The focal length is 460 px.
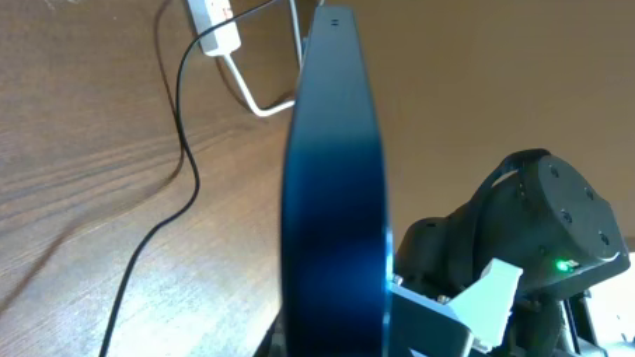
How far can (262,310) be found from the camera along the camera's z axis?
0.590 metres

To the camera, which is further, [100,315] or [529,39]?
[529,39]

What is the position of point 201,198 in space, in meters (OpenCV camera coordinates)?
(-0.128, 0.021, 0.511)

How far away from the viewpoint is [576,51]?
748 mm

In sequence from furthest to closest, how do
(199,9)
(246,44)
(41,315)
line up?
1. (246,44)
2. (199,9)
3. (41,315)

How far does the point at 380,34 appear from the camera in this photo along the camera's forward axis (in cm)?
86.8

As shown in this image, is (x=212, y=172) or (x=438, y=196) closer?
(x=212, y=172)

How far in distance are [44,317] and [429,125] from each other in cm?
71.8

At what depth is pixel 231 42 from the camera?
22.42 inches

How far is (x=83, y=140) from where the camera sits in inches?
15.08

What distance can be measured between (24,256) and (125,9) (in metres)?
0.249

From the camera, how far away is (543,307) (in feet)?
0.813

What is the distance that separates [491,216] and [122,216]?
1.041ft

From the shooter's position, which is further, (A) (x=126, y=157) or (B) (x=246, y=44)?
(B) (x=246, y=44)

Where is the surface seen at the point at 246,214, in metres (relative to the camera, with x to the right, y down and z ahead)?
(-0.089, 0.045, 0.583)

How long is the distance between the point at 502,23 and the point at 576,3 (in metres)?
0.121

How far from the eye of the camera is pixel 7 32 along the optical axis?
336mm

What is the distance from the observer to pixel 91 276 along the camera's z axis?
375 millimetres

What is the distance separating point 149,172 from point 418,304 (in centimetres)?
35.5

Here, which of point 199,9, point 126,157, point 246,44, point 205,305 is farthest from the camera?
point 246,44

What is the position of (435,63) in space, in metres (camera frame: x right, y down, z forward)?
(0.224, -0.218, 0.844)

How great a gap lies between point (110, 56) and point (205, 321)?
0.280 metres

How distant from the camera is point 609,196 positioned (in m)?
0.800
